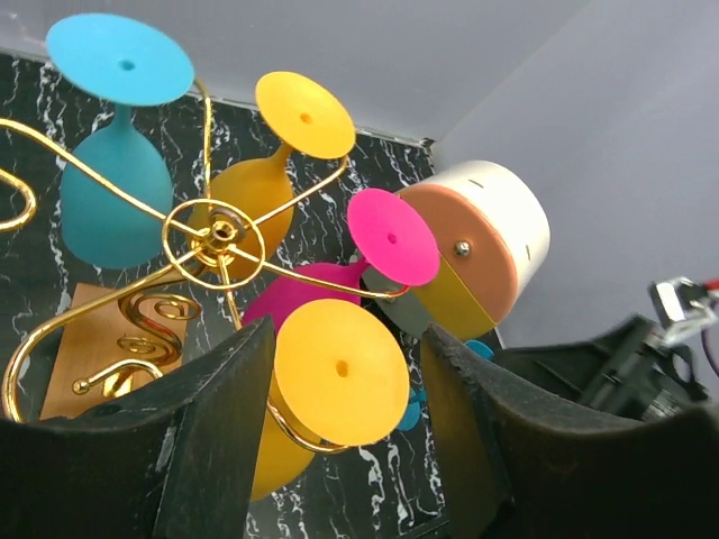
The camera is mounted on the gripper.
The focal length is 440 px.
Identify whichever of the surface at (478, 100) and the surface at (285, 345) lies farther from the camera.
Answer: The surface at (478, 100).
How much more remote from the camera is the surface at (547, 350) than the surface at (128, 146)? Report lengths in inches.
Answer: 3.0 inches.
Which is closest to the camera between the surface at (586, 426) and the surface at (706, 143)?
Answer: The surface at (586, 426).
